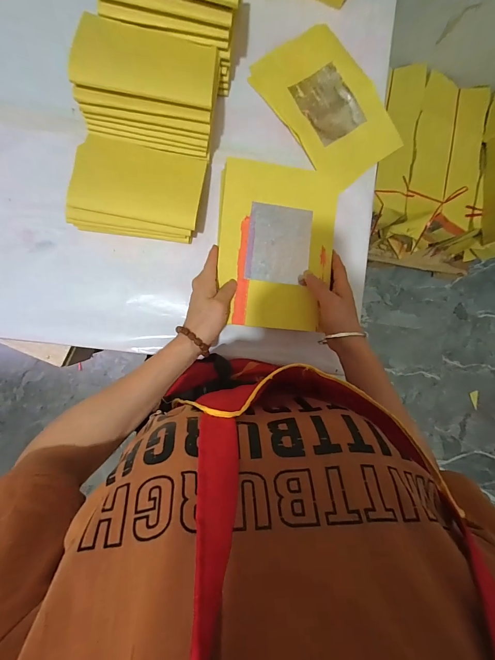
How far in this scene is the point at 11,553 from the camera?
0.605 ft

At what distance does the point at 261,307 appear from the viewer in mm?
419

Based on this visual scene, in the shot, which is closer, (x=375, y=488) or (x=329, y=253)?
(x=375, y=488)

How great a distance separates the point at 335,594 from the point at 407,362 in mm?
1524

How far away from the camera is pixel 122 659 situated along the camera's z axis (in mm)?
124

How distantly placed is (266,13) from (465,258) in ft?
3.979

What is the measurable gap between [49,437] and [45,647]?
20.8 cm

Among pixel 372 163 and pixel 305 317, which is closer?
pixel 305 317

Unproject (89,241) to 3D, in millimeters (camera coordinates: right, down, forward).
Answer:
(-233, -130, 449)

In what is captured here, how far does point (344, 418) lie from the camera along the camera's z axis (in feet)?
0.717

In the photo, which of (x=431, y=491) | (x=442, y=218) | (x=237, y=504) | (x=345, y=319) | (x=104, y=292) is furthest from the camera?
(x=442, y=218)

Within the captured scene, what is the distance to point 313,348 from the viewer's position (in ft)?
1.586

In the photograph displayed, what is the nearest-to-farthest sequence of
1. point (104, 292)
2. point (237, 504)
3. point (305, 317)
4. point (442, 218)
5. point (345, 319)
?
point (237, 504) < point (345, 319) < point (305, 317) < point (104, 292) < point (442, 218)

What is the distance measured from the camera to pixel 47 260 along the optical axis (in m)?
0.455

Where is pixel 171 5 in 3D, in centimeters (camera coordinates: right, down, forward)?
(-9.4, -40.1, 37.6)

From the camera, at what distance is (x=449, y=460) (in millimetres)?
1455

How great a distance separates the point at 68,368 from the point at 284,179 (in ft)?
3.948

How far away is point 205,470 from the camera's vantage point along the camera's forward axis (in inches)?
6.87

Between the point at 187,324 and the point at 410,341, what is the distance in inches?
55.15

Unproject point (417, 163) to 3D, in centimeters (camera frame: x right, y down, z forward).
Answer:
(56.6, -55.4, 101.5)

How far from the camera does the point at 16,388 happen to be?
49.61 inches

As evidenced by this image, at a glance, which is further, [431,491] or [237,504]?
[431,491]

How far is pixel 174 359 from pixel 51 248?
27.6cm
